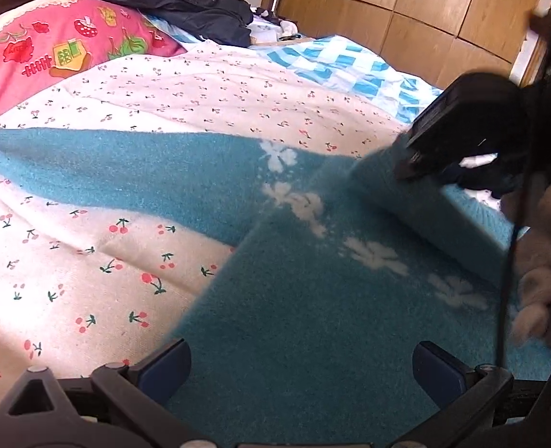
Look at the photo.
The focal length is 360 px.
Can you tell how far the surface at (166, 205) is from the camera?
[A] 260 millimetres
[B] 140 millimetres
[A] 260 millimetres
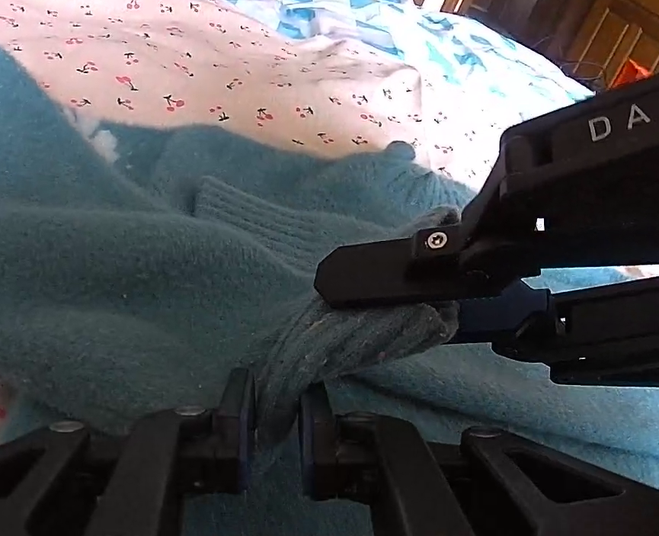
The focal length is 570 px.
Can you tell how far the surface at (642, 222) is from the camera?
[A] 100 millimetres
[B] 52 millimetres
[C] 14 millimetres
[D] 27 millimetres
[A] 100 millimetres
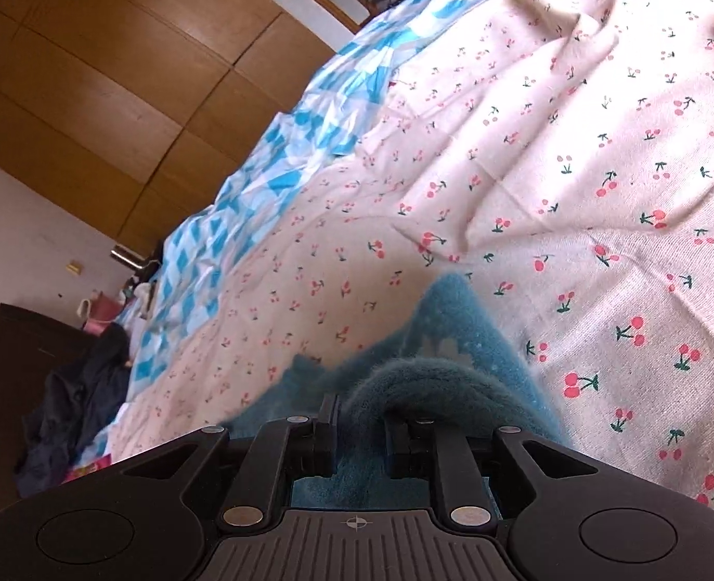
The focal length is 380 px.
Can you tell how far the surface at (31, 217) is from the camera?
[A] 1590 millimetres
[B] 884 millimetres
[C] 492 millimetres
[A] 1590 millimetres
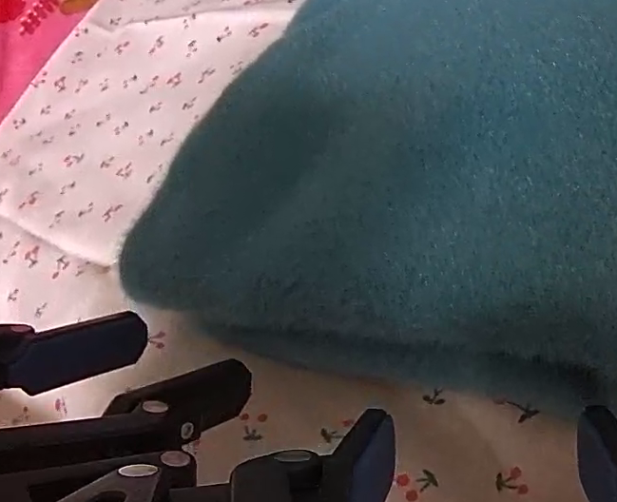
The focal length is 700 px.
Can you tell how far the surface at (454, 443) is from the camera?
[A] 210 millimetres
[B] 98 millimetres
[A] 210 millimetres
